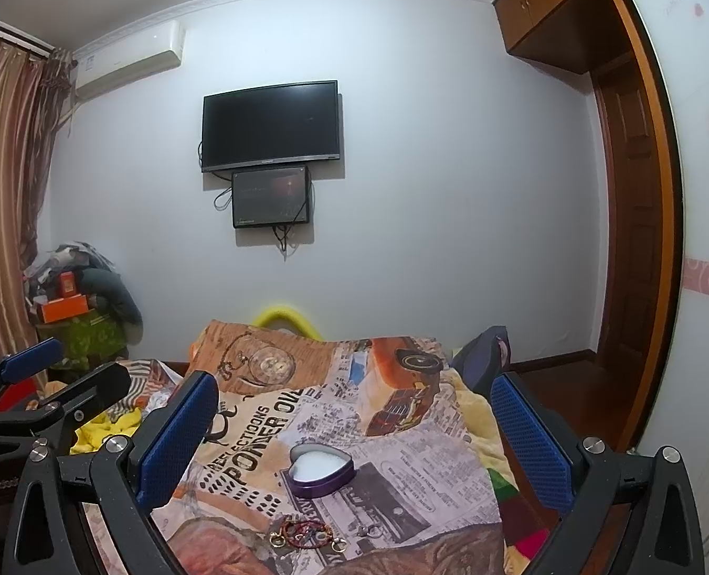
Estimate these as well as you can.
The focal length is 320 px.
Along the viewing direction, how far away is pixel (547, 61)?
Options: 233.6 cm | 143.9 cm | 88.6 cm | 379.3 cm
143.9 cm
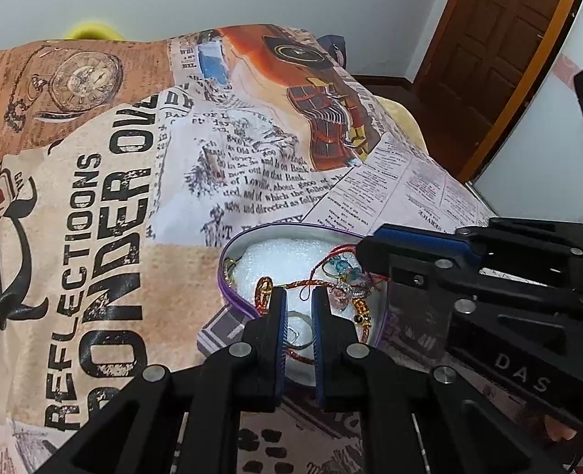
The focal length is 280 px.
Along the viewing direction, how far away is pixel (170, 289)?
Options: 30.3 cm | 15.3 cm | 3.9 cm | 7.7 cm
15.3 cm
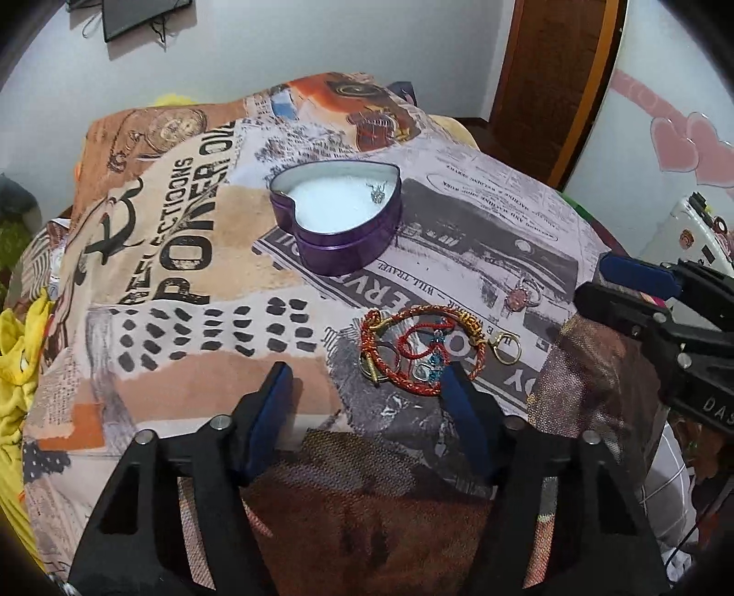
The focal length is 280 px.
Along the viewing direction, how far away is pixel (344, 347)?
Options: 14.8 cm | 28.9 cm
14.8 cm
